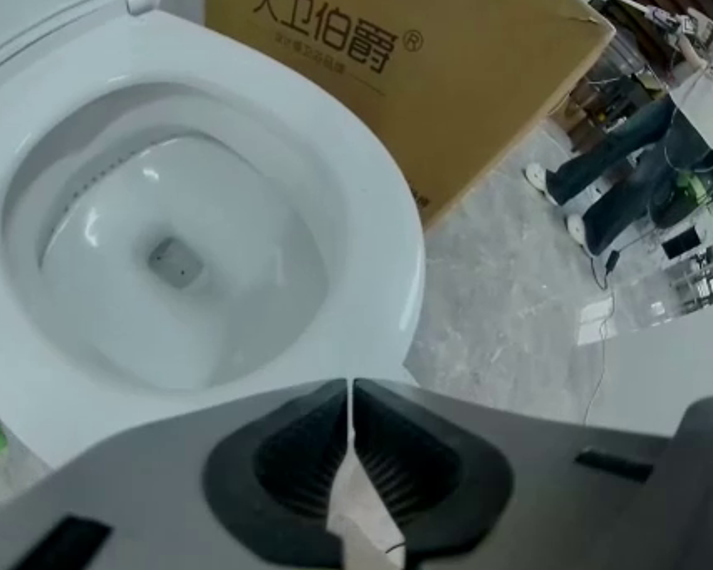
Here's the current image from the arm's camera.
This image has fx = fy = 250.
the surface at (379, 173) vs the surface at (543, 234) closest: the surface at (379, 173)
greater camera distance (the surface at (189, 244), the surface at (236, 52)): the surface at (189, 244)
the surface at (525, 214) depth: 98.1 cm
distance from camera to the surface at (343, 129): 18.4 cm
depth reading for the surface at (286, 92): 18.1 cm
